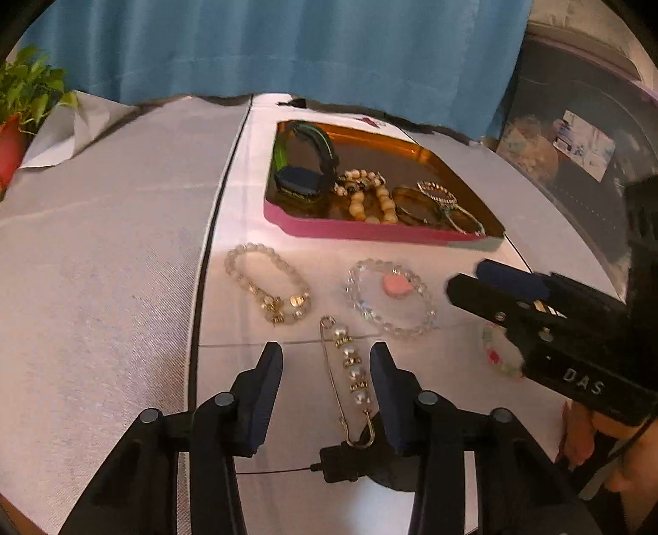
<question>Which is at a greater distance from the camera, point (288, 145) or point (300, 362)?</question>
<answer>Comparing how far point (288, 145) and point (300, 362) are from the camera, the farther is point (288, 145).</answer>
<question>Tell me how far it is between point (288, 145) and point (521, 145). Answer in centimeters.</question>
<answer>Measured in 3D, the distance from point (288, 145) to point (521, 145) is 64.3 cm.</answer>
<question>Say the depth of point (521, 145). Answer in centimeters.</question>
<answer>The camera sees point (521, 145) at a depth of 51.7 cm.</answer>
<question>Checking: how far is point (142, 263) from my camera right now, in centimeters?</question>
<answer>Point (142, 263) has a depth from the camera of 15.0 cm.</answer>
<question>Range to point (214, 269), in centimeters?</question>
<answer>Point (214, 269) sits 16.0 cm from the camera.</answer>
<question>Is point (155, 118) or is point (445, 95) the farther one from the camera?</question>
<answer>Seen from the camera, of point (155, 118) and point (445, 95) the further one is point (445, 95).</answer>
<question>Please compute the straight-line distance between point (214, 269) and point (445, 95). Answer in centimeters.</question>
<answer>In the real scene, point (214, 269) and point (445, 95) are separated by 57.8 cm, point to point.</answer>
